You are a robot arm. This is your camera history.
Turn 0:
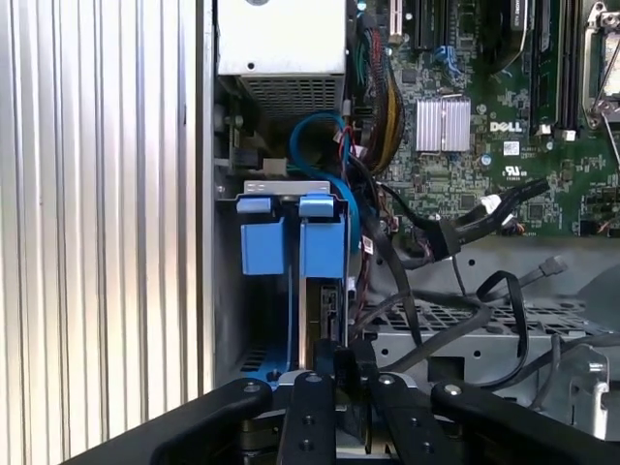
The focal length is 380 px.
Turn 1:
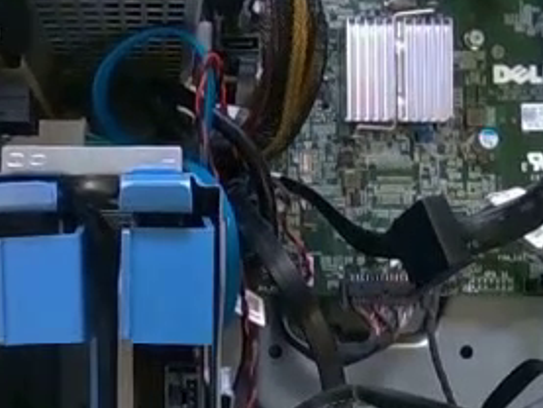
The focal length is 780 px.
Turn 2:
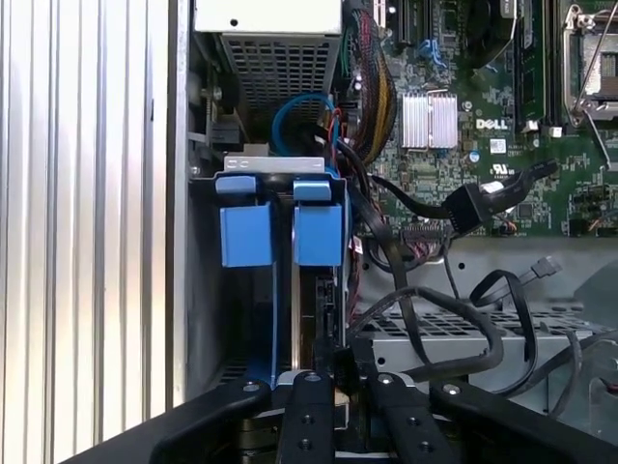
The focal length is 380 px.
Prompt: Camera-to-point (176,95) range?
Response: 6 inches.

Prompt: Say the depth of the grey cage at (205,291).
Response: 8 inches.

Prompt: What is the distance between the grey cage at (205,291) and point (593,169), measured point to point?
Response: 13 inches.

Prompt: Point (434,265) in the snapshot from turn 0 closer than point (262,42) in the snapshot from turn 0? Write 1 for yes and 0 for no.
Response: 0

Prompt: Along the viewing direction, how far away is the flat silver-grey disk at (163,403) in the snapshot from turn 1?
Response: 7 inches.

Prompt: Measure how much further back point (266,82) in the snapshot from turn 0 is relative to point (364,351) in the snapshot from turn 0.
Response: 2 inches.

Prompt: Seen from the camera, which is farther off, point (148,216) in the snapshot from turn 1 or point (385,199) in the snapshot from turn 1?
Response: Point (385,199) in the snapshot from turn 1.

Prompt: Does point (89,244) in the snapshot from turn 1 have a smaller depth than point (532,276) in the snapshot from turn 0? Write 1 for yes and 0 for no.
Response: 1

